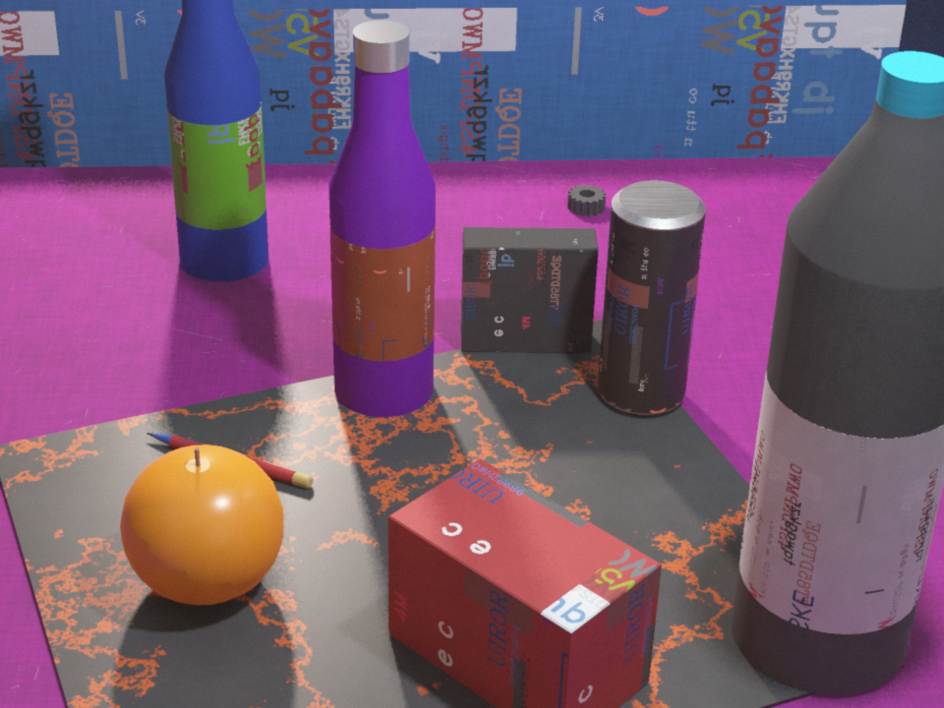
Prompt: Tell me by how much the gear at (586,201) is farther from the camera than the bottle at (383,238).
Response: 274 mm

Prompt: Let me know the depth of pixel (183,223).
Response: 1146 mm

Prompt: Of the two, the box at (520,595) and pixel (17,331), which one is farther back?
Response: pixel (17,331)

Prompt: Can you tell if pixel (265,143) is closer to the camera than the can at (650,296)? Reply YES or NO.
Response: NO

